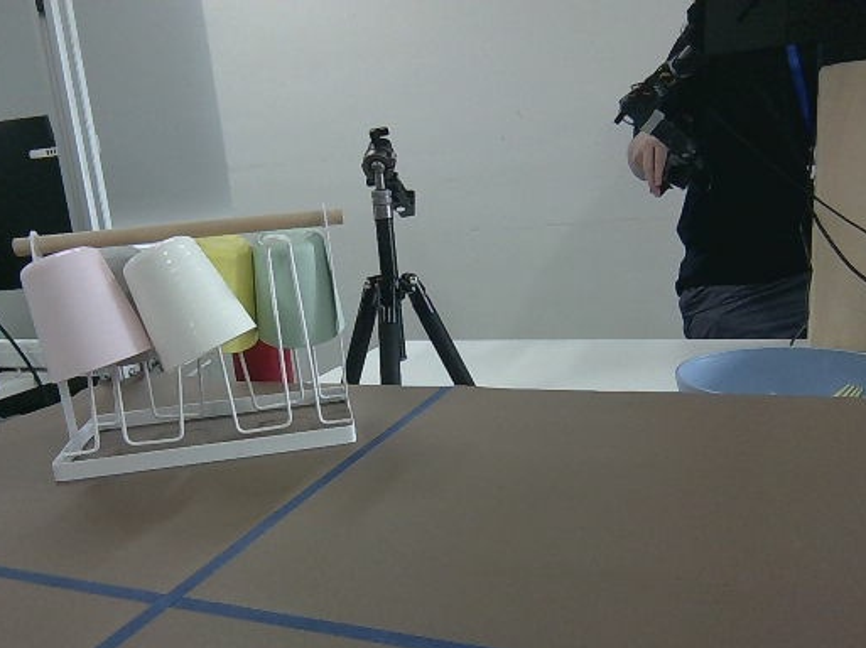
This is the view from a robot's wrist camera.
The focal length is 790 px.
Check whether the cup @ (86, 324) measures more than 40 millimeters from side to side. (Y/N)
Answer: Y
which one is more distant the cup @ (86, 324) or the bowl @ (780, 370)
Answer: bowl
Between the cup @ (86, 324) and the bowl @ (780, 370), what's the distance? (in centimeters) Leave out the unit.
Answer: 64.3
